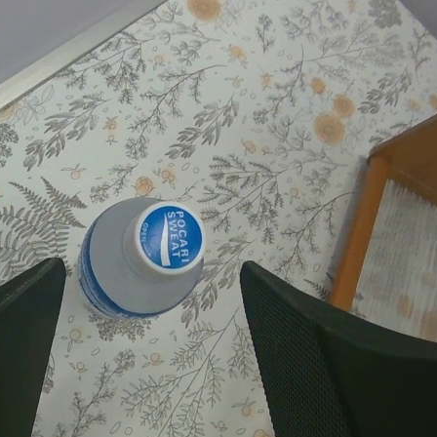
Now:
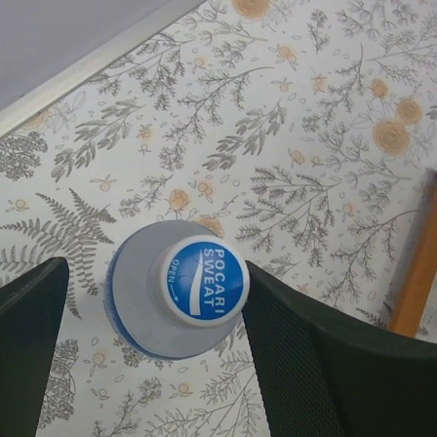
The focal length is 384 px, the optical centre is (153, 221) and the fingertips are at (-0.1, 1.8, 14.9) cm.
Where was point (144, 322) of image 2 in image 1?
[121, 285]
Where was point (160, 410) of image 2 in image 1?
[134, 378]
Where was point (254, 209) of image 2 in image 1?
[212, 193]
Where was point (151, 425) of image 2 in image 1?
[127, 393]
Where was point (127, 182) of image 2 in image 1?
[96, 171]
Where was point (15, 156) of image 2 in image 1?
out of view
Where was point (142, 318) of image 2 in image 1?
[119, 282]
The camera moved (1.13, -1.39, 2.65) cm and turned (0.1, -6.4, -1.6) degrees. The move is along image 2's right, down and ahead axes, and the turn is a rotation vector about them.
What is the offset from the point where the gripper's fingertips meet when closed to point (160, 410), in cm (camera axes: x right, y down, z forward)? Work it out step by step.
Match in image 1: (134, 378)
Lens distortion: small
Without the rotation = (134, 378) rotated by (-0.1, 6.4, 1.6) degrees = (173, 379)
Parallax in y = 379 − 410 = -31 px
Pixels from centre = 379 − 221 = 158 px
Depth = (focal length × move down − pixels from centre × move ahead) / parallax = (384 × (-1.39) − 158 × 2.65) / (-31) = (-533.76 − 418.7) / (-31) = -952.46 / (-31) = 30.7 cm
Right of the camera = (x − centre x) × depth / focal length = (160 − 153) × 30.7 / 384 = 0.6 cm
Down from the camera = (y − centre y) × depth / focal length = (410 − 221) × 30.7 / 384 = 15.1 cm
From the fingertips = (right, down, depth) − fingertips = (0.6, 15.1, 30.7) − (-0.1, 1.8, 14.9) = (0.7, 13.3, 15.8) cm
Between the fingers? no
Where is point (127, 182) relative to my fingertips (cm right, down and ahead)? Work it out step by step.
Match in image 1: (96, 171)
Lens distortion: small
Without the rotation = (96, 171) rotated by (-0.1, 6.4, 1.6) degrees = (141, 171)
Parallax in x = 141 − 127 = 14 px
Pixels from centre = 141 − 153 = -12 px
Depth = (focal length × move right − pixels from centre × move ahead) / parallax = (384 × 1.13 − (-12) × 2.65) / 14 = (433.92 − (-31.8)) / 14 = 465.72 / 14 = 33.3 cm
Right of the camera = (x − centre x) × depth / focal length = (127 − 153) × 33.3 / 384 = -2.3 cm
Down from the camera = (y − centre y) × depth / focal length = (182 − 221) × 33.3 / 384 = -3.4 cm
From the fingertips = (right, down, depth) − fingertips = (-2.3, -3.4, 33.3) − (-0.1, 1.8, 14.9) = (-2.2, -5.2, 18.4) cm
Between the fingers? no
